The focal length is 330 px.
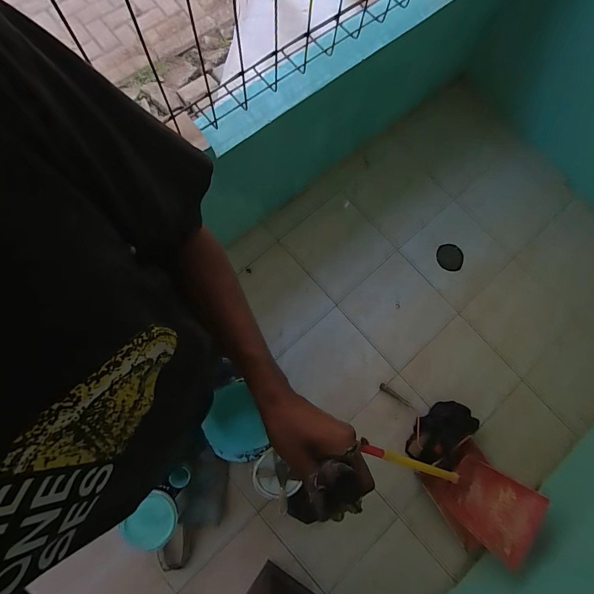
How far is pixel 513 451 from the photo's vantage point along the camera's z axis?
127.6 cm

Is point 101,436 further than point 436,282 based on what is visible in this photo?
No

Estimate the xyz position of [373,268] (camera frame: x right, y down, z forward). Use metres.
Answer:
(0.357, -0.133, 1.528)

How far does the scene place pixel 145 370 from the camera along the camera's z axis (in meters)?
0.27

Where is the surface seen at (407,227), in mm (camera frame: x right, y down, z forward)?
(535, -337, 1591)

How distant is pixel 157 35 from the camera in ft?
6.25

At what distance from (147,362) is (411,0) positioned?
1318mm

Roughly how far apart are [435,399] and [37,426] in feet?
4.81

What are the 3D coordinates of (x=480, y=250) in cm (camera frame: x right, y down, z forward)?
(87.2, -22.1, 156.6)

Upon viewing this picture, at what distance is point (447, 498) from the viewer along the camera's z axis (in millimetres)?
1279

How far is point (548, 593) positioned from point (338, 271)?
52.37 inches

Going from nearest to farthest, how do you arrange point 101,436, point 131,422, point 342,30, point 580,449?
1. point 101,436
2. point 131,422
3. point 342,30
4. point 580,449

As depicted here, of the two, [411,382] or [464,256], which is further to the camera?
[464,256]

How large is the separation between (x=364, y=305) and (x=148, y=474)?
1075 millimetres

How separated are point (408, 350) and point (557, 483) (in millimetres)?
730

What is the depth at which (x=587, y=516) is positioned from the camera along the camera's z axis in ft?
3.81

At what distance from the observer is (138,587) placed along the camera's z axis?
1039 millimetres

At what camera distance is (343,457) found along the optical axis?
30.1cm

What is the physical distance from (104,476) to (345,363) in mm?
1234

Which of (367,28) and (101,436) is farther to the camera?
(367,28)

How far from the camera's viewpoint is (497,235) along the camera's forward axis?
156.9 cm

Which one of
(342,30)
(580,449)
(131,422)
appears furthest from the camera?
(580,449)

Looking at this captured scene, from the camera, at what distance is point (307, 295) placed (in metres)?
1.49
